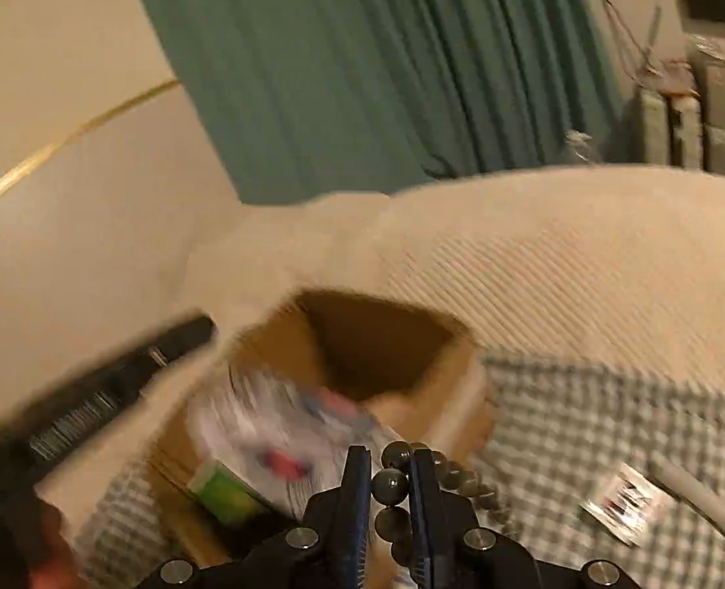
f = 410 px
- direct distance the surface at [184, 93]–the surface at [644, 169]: 1079 millimetres.
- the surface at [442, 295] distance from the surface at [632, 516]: 339 millimetres.
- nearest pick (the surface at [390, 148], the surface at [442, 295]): The surface at [442, 295].
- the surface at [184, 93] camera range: 950 millimetres.
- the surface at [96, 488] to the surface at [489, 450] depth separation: 158 millimetres.
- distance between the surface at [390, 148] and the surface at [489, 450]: 1604 millimetres.
